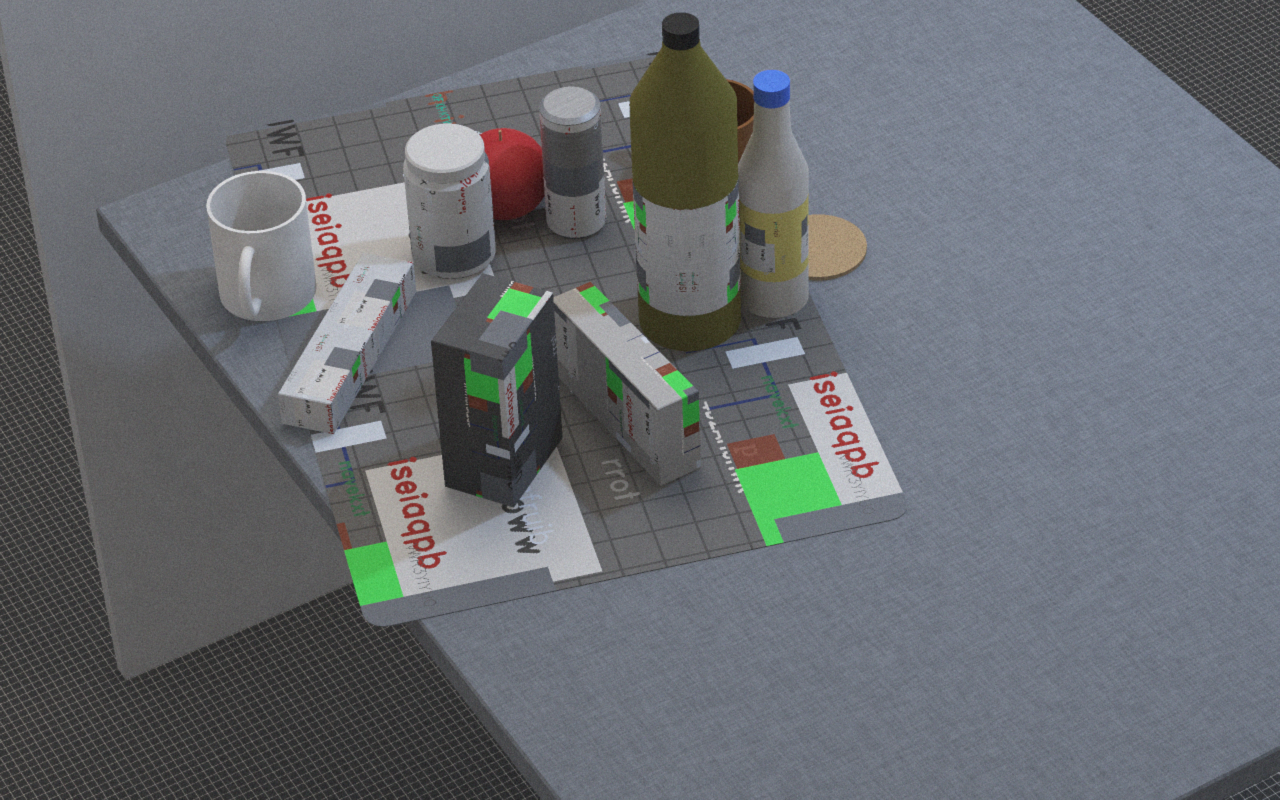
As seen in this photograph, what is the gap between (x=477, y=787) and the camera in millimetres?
3652

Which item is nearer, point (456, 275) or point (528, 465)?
point (528, 465)

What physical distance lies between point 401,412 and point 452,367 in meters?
0.18

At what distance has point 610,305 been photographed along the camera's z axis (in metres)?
2.94

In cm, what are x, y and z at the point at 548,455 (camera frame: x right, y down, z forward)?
(-7.5, 4.6, 292.6)

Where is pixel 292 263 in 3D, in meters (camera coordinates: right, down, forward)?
(-0.297, -0.117, 3.041)

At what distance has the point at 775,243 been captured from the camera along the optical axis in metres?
3.00

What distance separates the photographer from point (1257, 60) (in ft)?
14.84

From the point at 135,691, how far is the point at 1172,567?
1364mm

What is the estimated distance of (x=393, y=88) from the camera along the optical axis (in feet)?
11.48

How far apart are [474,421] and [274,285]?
0.30 m

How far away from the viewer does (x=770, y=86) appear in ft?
9.55

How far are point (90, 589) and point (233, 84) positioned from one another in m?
0.74

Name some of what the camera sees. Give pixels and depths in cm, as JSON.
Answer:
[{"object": "box", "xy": [347, 343], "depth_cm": 299.1}]

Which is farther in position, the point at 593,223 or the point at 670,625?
the point at 593,223

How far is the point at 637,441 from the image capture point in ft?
9.53

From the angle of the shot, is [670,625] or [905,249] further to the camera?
[905,249]

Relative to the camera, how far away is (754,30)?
11.028 feet
